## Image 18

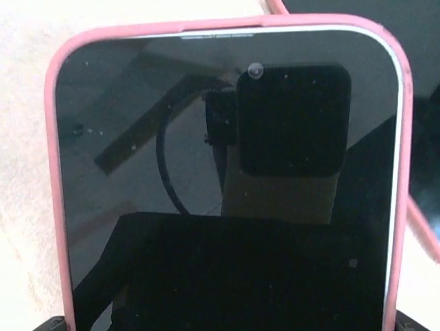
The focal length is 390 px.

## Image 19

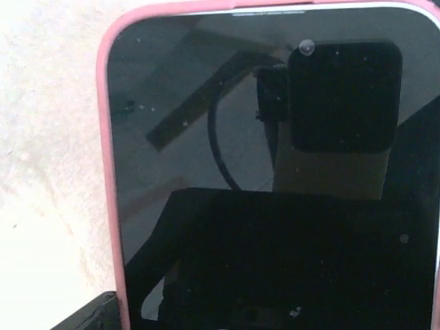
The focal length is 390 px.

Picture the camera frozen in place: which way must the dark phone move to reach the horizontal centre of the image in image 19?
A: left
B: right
A: left
